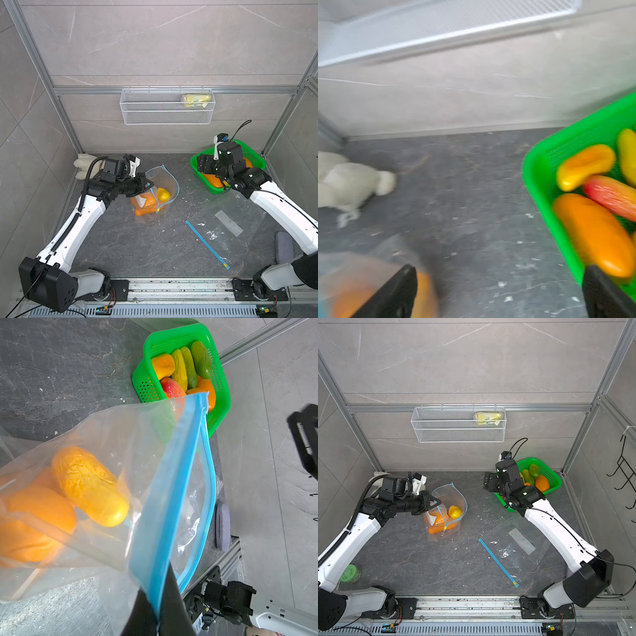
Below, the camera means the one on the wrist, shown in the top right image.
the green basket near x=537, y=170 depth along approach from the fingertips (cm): 26.1
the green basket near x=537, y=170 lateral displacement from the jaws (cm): right by 6.1
